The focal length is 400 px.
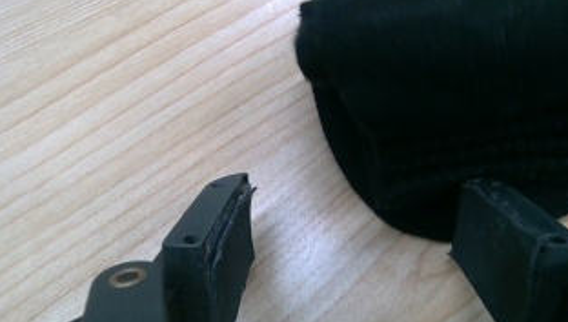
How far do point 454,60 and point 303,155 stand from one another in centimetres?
6.0

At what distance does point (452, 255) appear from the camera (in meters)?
0.104

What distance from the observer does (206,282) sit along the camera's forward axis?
0.064 metres

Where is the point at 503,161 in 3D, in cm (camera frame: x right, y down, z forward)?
(5.3, 0.0, 9.2)

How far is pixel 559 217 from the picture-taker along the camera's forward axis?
94 millimetres

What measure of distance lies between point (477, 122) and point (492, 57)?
17 millimetres

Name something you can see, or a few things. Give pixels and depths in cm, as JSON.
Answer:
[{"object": "cloth", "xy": [492, 80], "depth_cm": 7.4}]

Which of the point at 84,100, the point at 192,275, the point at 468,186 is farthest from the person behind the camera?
the point at 84,100

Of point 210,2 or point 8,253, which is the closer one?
point 8,253

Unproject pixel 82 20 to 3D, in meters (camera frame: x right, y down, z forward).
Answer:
(-0.077, -0.054, 0.160)

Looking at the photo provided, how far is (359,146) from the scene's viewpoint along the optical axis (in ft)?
0.374

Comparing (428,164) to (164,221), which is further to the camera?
(164,221)

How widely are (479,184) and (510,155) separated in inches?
0.55

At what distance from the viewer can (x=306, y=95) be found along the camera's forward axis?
136 millimetres

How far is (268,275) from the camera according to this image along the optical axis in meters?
0.110

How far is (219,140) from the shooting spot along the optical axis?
13.1 cm

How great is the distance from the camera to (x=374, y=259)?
109 millimetres

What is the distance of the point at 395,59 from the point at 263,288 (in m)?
0.069
